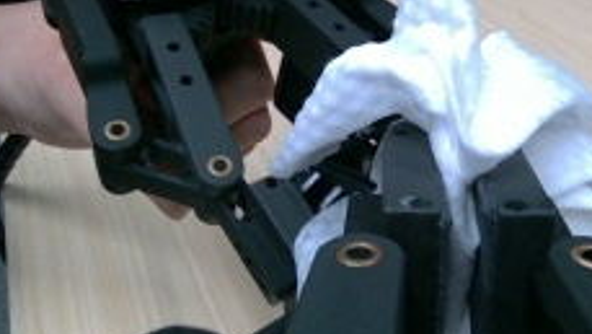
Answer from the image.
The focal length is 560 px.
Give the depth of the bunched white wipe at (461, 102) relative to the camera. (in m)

It's 0.086 m away.

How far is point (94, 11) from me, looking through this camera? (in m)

That's 0.136 m.

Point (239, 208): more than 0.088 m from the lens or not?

yes

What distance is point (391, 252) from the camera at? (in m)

Approximately 0.068 m.

